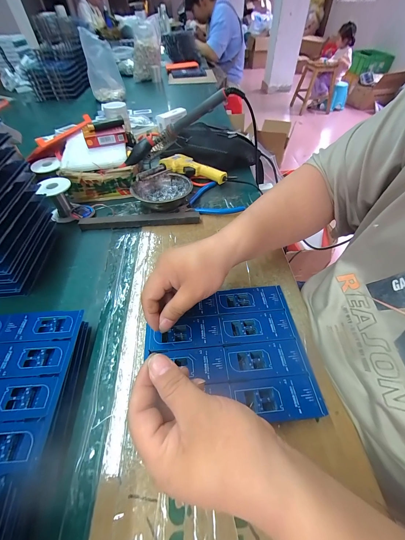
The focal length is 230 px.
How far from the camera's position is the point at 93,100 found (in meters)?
1.032

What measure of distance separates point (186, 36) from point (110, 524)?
2.161 m

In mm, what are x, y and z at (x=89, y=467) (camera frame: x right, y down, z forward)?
(-112, 196, 224)

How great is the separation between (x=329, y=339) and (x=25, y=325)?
38.3cm

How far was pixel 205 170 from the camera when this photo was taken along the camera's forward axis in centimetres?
53.6

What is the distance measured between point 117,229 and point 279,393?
1.276 ft

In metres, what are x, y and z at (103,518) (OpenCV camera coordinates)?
(-0.087, 0.218, 0.198)

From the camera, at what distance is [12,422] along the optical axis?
8.77 inches

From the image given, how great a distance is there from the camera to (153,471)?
14.8cm

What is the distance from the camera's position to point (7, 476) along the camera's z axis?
0.197m

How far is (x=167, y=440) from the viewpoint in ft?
0.512

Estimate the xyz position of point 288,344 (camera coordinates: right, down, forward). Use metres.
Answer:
(0.105, 0.091, 0.278)

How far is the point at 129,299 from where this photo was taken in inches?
13.57

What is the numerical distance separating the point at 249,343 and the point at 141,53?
1.422m

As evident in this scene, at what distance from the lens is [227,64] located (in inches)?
64.23

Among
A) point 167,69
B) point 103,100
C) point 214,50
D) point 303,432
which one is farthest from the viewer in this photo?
point 214,50

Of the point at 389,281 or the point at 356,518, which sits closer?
the point at 356,518

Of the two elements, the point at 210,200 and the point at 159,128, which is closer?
the point at 210,200

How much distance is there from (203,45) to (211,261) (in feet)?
6.328

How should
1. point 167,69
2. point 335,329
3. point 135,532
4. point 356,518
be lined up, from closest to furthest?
point 356,518 → point 135,532 → point 335,329 → point 167,69

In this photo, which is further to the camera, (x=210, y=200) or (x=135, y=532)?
(x=210, y=200)

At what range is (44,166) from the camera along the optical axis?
1.606 ft

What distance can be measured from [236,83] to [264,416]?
2.203 metres
